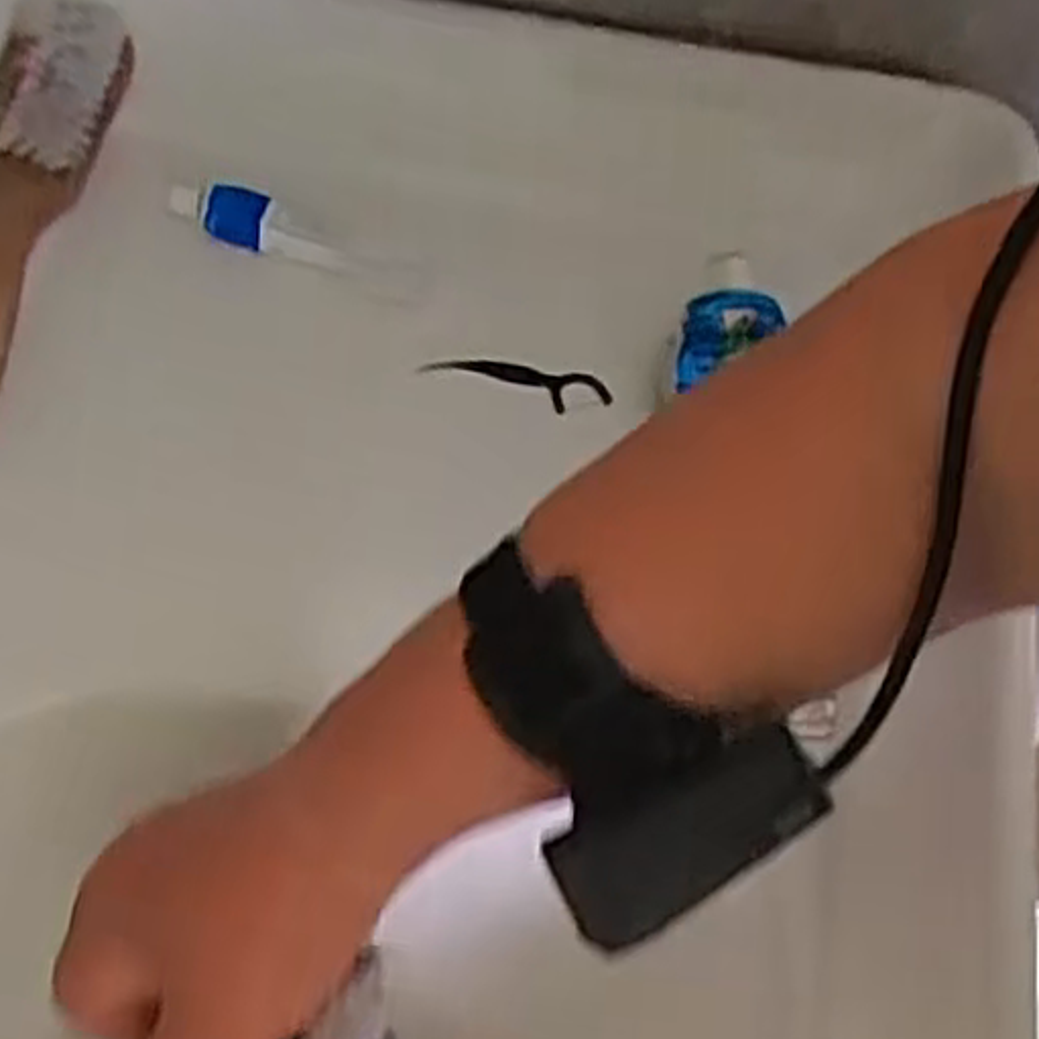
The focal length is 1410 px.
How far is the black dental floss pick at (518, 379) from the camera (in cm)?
54.2
